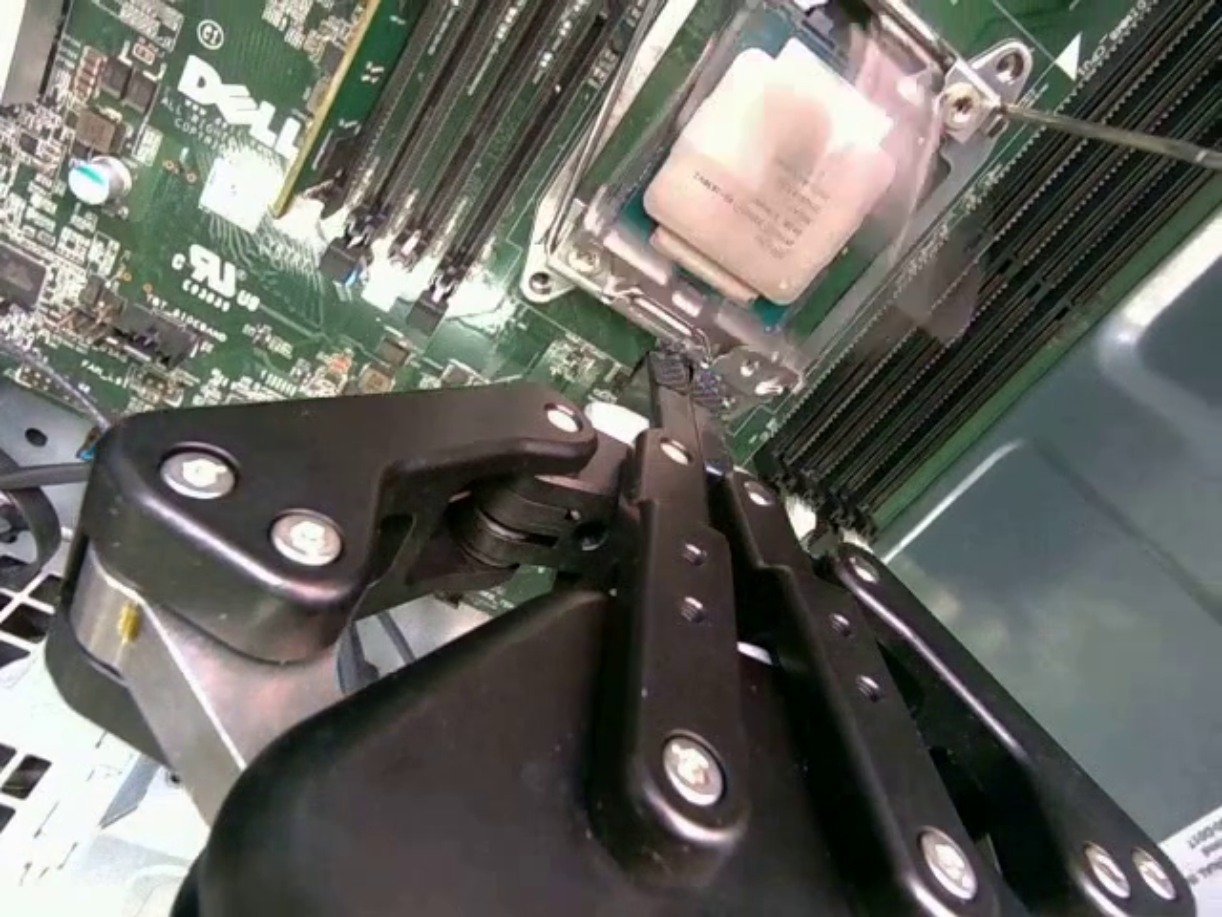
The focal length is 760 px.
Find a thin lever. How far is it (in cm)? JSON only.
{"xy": [1117, 140], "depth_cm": 12.8}
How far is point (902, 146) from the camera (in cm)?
15.8
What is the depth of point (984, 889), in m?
0.065
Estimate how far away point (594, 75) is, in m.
0.154
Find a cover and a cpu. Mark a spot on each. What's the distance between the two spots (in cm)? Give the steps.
Cover: pixel (669, 276), depth ~ 17.1 cm
Cpu: pixel (774, 161), depth ~ 15.7 cm
Difference in the image plane ~ 2.9 cm
Depth difference = 17.1 - 15.7 = 1.4 cm
Distance = sqrt(difference in the image plane**2 + depth difference**2) = sqrt(2.9**2 + 1.4**2) = 3.2 cm
